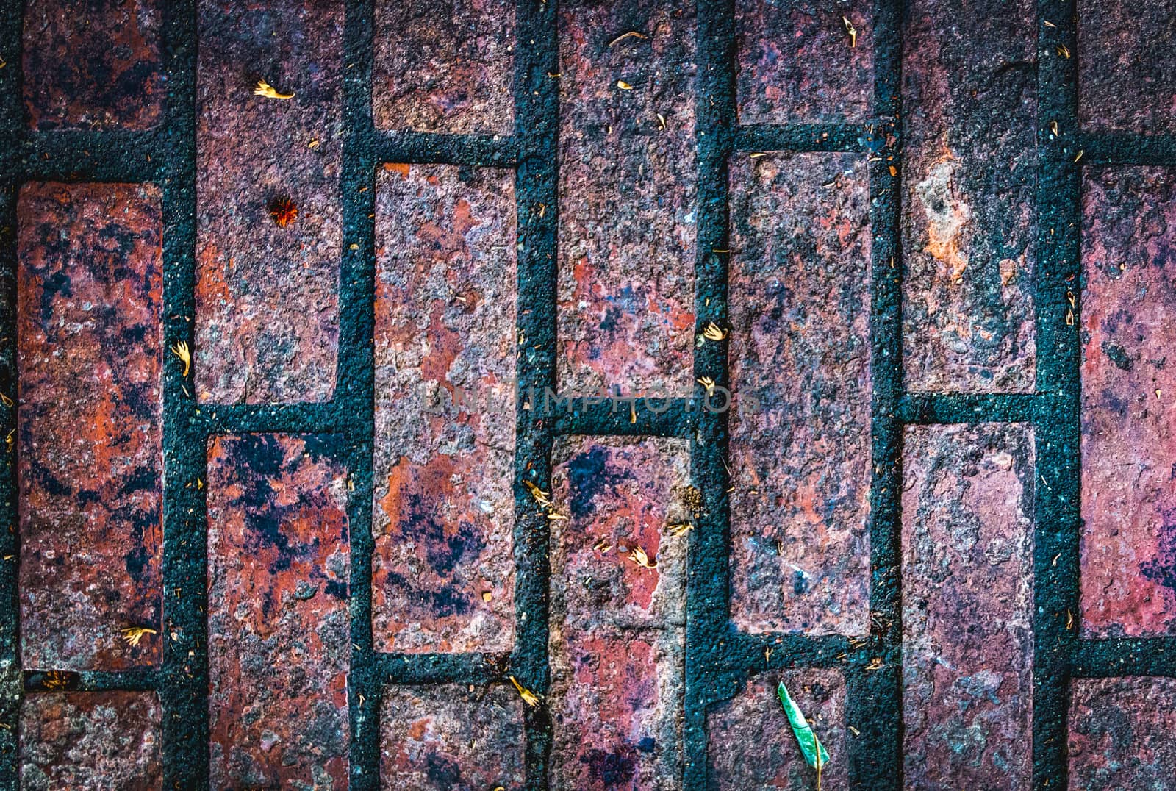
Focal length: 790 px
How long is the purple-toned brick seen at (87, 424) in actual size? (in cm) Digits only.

21.0

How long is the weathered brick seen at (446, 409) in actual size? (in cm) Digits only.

20.9

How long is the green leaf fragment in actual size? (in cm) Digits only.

4.1

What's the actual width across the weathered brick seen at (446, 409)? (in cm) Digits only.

6.0

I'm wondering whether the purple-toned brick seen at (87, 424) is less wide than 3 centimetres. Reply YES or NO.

NO

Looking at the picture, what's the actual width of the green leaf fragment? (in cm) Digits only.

0.8

